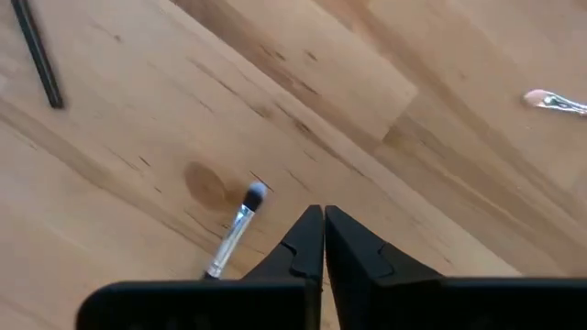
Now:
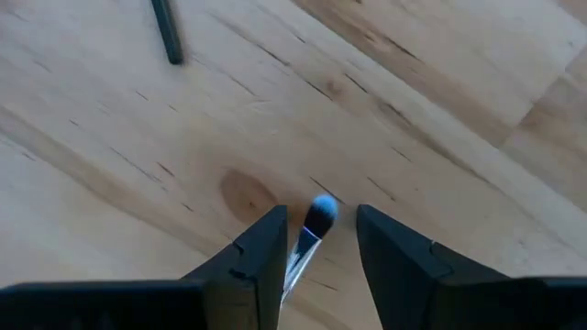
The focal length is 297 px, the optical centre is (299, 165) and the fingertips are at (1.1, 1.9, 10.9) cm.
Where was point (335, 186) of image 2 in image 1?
[265, 176]
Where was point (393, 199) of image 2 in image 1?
[305, 187]
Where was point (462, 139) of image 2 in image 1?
[349, 148]
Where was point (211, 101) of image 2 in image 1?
[183, 114]
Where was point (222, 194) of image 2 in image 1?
[185, 180]
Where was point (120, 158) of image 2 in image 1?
[110, 151]
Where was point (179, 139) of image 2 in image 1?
[157, 140]
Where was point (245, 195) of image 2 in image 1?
[201, 181]
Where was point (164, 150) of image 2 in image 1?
[145, 147]
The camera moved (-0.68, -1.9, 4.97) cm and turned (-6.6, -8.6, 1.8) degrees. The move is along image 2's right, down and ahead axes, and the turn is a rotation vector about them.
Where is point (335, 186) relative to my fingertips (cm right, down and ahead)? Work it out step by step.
Same point in image 1: (265, 176)
Lens distortion: small
With the camera's turn undone = (265, 176) rotated by (6.6, 8.6, -1.8) degrees = (310, 142)
Shift in y = 142 − 186 = -44 px
Pixels from centre = 142 − 165 = -23 px
Depth = (focal length × move down − pixels from centre × move ahead) / shift = (297 × (-1.9) − (-23) × 4.97) / (-44) = (-564.3 − (-114.31)) / (-44) = -449.99 / (-44) = 10.2 cm
Right of the camera = (x − centre x) × depth / focal length = (335 − 299) × 10.2 / 297 = 1.2 cm
Down from the camera = (y − centre y) × depth / focal length = (186 − 165) × 10.2 / 297 = 0.7 cm
Offset = (right, down, depth) − fingertips = (1.2, 0.7, 10.2) − (1.1, 1.9, 10.9) = (0.1, -1.2, -0.7) cm
If I closed now, would that point be between the fingertips? maybe
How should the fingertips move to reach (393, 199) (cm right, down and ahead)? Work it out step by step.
Same point in image 1: (305, 187)
Lens distortion: small
With the camera's turn undone = (305, 187) rotated by (6.6, 8.6, -1.8) degrees = (350, 152)
Shift in y = 152 − 199 = -47 px
Pixels from centre = 152 − 165 = -13 px
Depth = (focal length × move down − pixels from centre × move ahead) / shift = (297 × (-1.9) − (-13) × 4.97) / (-47) = (-564.3 − (-64.61)) / (-47) = -499.69 / (-47) = 10.6 cm
Right of the camera = (x − centre x) × depth / focal length = (393 − 299) × 10.6 / 297 = 3.4 cm
Down from the camera = (y − centre y) × depth / focal length = (199 − 165) × 10.6 / 297 = 1.2 cm
Offset = (right, down, depth) − fingertips = (3.4, 1.2, 10.6) − (1.1, 1.9, 10.9) = (2.3, -0.7, -0.3) cm
If I closed now, would that point be between the fingertips? maybe
